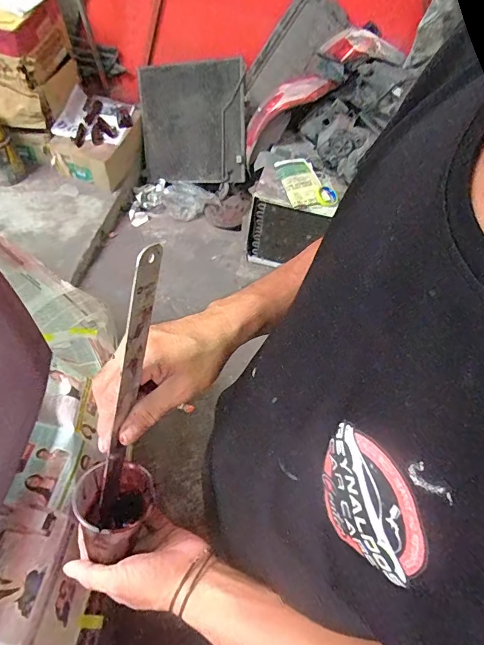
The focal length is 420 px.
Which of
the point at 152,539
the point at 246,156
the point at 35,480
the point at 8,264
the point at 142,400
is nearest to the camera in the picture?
the point at 142,400

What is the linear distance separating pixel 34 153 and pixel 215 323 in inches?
69.05

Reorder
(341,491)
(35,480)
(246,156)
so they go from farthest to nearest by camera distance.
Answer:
1. (246,156)
2. (35,480)
3. (341,491)

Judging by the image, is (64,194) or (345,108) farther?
(64,194)

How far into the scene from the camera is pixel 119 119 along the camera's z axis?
5.672 ft

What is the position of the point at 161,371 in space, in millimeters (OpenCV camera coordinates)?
(-73, 44, 375)

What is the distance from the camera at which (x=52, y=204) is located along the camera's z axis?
1.810 metres

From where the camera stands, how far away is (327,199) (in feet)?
4.975

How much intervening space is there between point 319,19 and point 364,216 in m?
1.357

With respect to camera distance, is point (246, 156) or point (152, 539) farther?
point (246, 156)

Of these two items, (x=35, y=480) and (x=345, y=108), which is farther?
(x=345, y=108)

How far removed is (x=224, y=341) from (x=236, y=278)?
1414mm

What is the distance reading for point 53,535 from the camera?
0.580 m

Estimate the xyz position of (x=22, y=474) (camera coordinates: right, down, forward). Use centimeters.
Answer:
(-31.0, 21.5, 58.8)

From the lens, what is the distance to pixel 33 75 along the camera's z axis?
1495mm

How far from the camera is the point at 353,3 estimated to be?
1.323 m

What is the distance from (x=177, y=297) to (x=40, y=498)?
3.958 ft

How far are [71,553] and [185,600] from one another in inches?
11.79

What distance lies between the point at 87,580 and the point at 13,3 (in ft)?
5.494

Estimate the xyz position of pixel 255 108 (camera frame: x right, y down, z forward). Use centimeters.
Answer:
(5.4, -83.7, 163.1)

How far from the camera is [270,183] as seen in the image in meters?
1.540

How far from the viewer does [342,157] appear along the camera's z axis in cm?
147.1

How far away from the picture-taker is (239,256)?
5.999 ft
